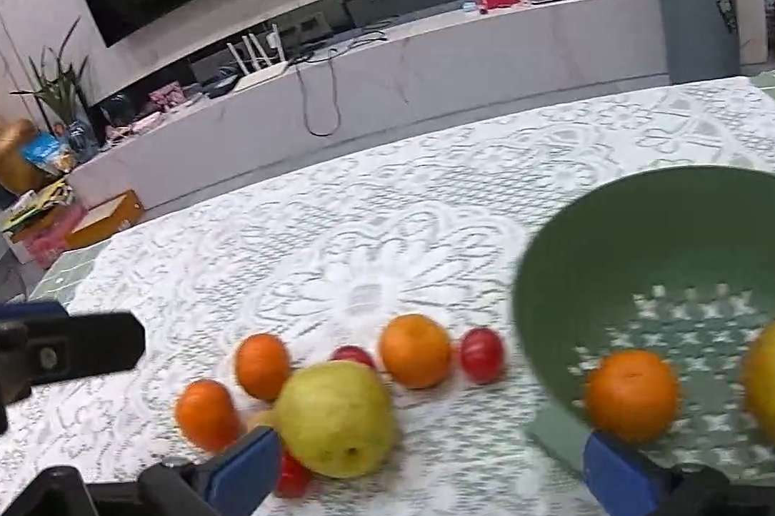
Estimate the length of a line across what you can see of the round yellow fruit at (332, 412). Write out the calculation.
Physical span ≈ 6.1 cm
Edges: (321, 363), (347, 477)
Apparent span = sqrt((347 - 321)^2 + (477 - 363)^2) = 117 px
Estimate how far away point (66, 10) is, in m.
1.572
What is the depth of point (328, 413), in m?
0.258
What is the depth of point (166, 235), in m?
0.636
